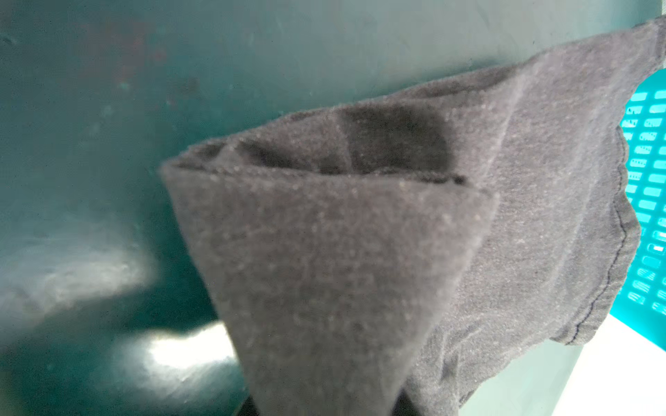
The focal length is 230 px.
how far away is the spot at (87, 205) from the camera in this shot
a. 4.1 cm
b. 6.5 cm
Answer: b
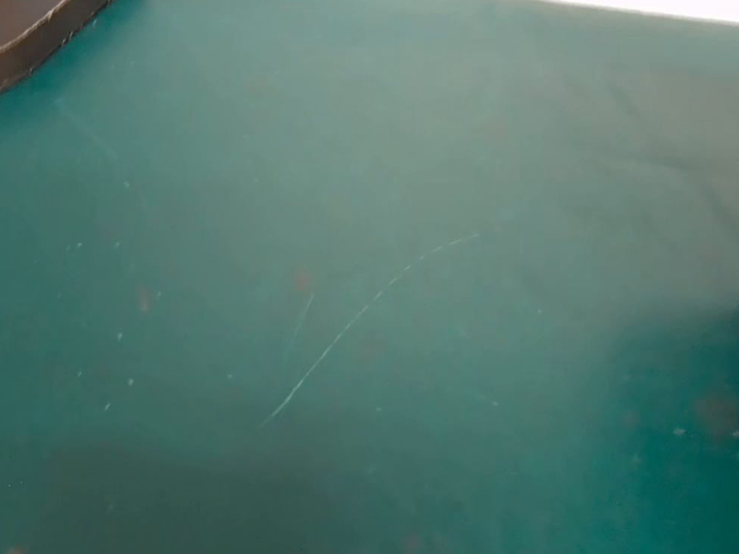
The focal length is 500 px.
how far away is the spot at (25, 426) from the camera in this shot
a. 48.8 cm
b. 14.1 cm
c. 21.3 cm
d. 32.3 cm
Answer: b
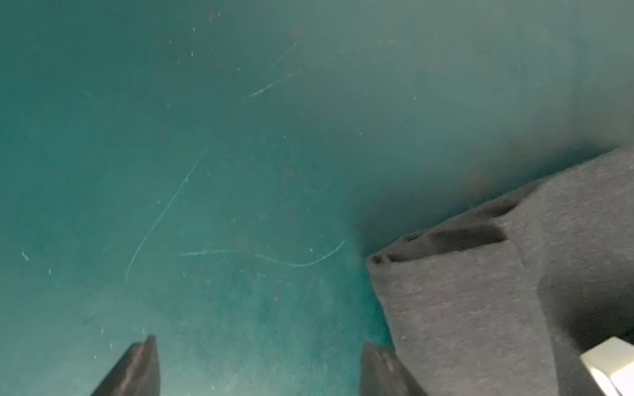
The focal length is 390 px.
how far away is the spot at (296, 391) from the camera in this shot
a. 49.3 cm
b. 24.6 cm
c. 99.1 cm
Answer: b
